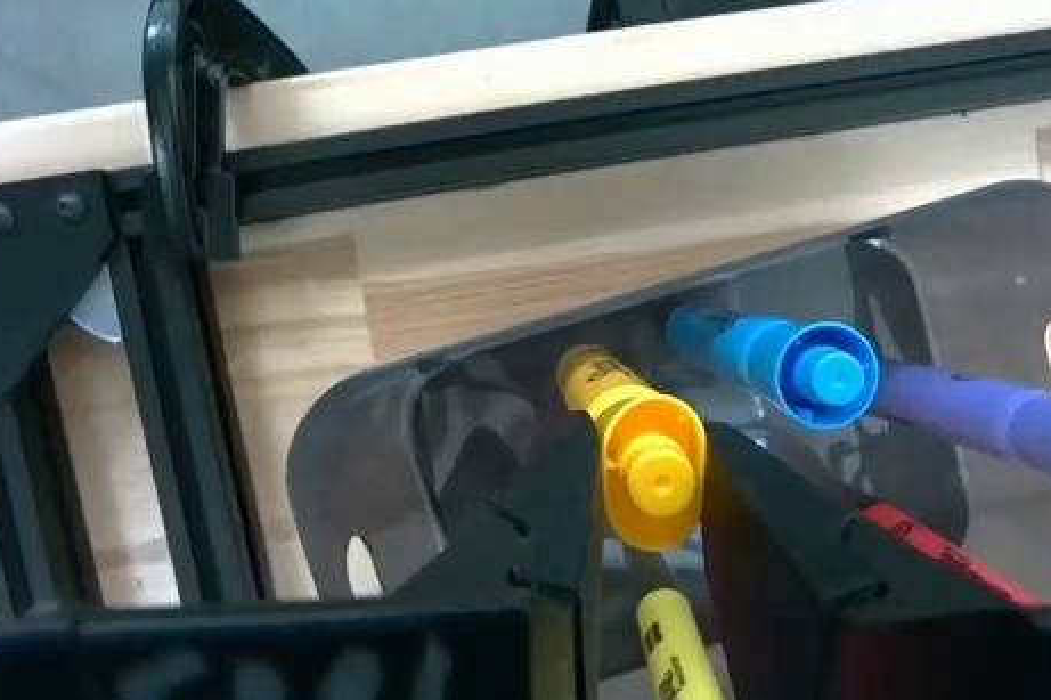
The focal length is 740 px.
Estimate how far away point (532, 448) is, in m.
0.245
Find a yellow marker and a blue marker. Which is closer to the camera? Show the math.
Yellow marker: at (685, 682), depth ~ 19.5 cm
Blue marker: at (805, 363), depth ~ 12.4 cm
Comparison: 12.4 < 19.5
Closer to the camera: blue marker
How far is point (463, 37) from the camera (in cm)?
103.9
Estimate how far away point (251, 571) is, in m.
0.227
